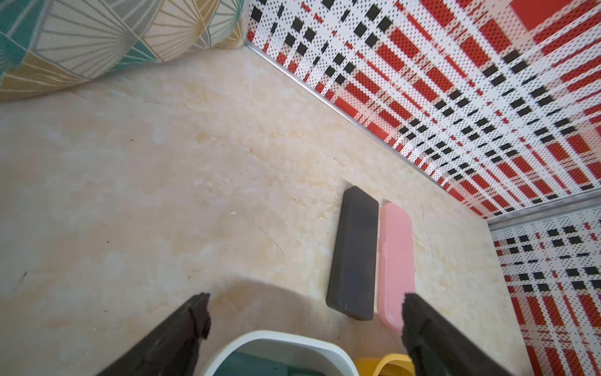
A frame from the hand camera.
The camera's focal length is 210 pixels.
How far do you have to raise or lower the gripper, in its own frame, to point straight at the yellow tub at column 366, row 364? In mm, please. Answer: For the arm to point straight at the yellow tub at column 366, row 364, its up/down shift in the gripper frame is 196 mm down.
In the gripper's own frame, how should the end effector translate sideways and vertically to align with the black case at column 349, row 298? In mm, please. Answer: It's 63 mm to the right and 172 mm down in the gripper's frame.
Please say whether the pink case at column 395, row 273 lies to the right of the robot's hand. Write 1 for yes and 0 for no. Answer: 1
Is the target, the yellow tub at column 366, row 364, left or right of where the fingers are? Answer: Right, no doubt.
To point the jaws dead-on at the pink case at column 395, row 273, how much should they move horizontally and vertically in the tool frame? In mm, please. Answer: To center the pink case at column 395, row 273 on the tool axis, the gripper moves 161 mm to the right and 207 mm down.
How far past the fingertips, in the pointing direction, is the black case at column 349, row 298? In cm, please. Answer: The black case at column 349, row 298: 13.1 cm.
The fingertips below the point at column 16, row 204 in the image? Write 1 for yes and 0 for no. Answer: 1.
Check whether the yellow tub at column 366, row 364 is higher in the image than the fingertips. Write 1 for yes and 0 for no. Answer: 0.
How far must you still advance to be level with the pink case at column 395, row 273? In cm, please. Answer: 20.3 cm or so.
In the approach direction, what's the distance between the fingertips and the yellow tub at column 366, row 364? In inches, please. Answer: 2.7 in or so.
